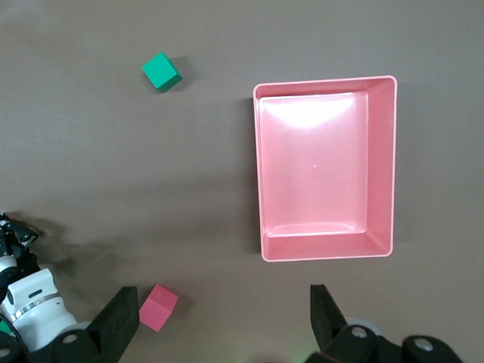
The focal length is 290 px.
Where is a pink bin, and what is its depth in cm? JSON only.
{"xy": [382, 162], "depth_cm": 54.5}
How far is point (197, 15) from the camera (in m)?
0.57
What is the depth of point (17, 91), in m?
0.60
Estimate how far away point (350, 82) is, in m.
0.51
